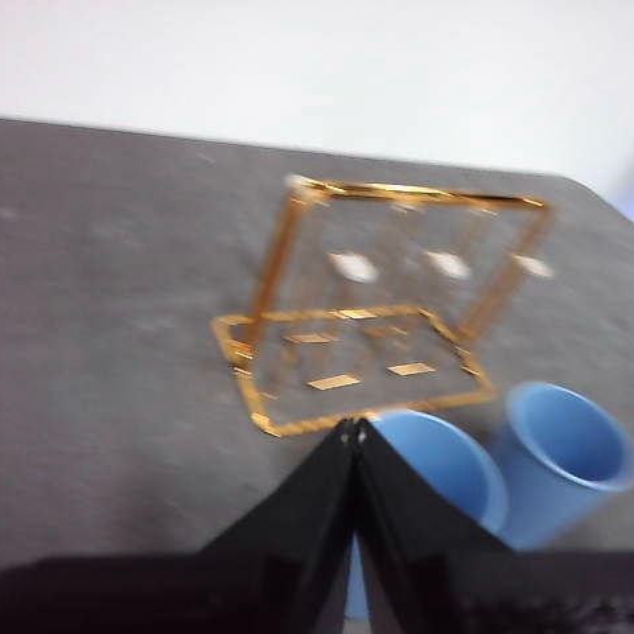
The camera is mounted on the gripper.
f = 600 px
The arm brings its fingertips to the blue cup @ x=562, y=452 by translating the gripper 0.147 m to the right, 0.165 m down and 0.248 m forward.
